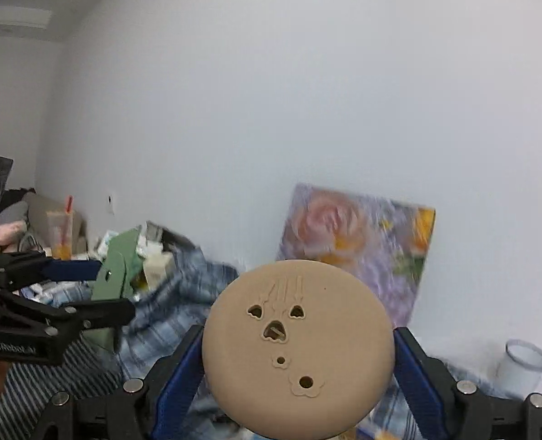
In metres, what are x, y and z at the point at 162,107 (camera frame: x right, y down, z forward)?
(-0.373, -0.390, 0.852)

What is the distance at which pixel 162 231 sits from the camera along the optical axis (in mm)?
755

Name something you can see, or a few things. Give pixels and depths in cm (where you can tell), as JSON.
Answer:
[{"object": "pouch", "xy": [116, 265]}, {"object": "round beige disc", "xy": [298, 388], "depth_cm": 8.2}]

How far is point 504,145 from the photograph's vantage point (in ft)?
1.26

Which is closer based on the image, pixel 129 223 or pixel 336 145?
pixel 336 145

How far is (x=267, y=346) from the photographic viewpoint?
9.4 centimetres

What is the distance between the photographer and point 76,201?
1.27 meters

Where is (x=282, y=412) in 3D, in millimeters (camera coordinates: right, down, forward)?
(3, 63, 76)

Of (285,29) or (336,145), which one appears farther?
(285,29)

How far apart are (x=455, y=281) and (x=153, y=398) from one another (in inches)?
21.78

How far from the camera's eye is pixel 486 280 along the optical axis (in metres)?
0.41

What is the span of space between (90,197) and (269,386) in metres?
1.41

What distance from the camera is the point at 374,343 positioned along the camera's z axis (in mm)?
93

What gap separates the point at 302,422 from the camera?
0.242 ft

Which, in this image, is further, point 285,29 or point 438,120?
point 285,29

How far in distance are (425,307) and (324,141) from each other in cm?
40.7

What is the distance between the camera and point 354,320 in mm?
100

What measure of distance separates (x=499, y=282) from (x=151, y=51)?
1.33 metres
